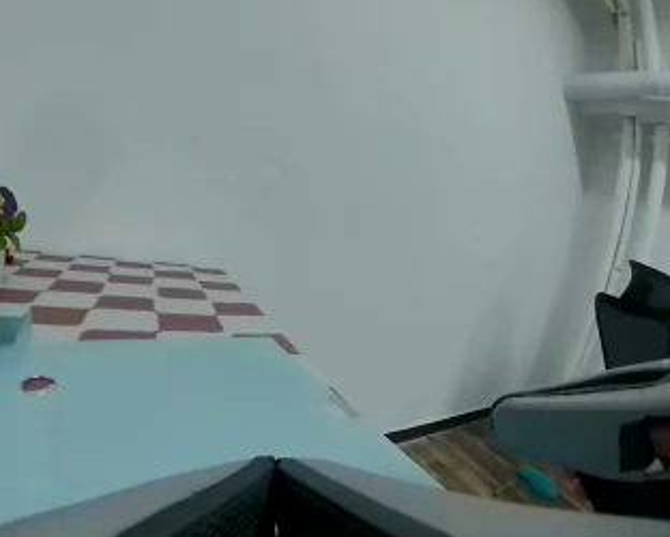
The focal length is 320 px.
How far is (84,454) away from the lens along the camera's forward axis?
0.450ft

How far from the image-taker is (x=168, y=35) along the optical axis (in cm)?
62.1

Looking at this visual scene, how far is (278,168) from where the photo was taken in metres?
0.838

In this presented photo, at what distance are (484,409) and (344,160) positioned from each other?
169.8 cm

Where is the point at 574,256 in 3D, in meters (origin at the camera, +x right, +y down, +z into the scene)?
(1.625, -0.112, 2.031)

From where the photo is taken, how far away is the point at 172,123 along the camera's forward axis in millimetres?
672

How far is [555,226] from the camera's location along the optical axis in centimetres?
177.1

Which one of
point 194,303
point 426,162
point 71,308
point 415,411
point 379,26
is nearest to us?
point 71,308

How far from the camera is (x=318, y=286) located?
98.4 cm

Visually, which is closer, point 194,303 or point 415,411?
point 194,303

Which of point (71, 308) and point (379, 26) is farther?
point (379, 26)

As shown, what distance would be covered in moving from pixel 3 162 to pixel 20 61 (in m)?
0.232

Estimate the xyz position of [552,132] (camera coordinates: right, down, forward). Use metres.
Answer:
(1.171, -0.737, 1.586)

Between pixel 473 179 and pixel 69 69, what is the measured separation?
1342 mm

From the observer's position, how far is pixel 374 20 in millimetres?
904

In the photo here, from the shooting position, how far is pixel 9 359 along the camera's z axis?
187 mm

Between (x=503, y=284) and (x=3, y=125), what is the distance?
1.931m

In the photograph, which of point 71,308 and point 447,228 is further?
point 447,228

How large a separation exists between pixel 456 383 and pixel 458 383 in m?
0.020

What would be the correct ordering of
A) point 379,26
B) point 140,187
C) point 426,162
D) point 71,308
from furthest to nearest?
point 426,162 > point 379,26 > point 140,187 > point 71,308

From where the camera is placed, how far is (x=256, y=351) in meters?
0.354

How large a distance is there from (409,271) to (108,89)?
1.052 m

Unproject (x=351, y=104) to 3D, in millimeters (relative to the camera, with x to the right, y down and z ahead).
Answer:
(56, -479, 917)
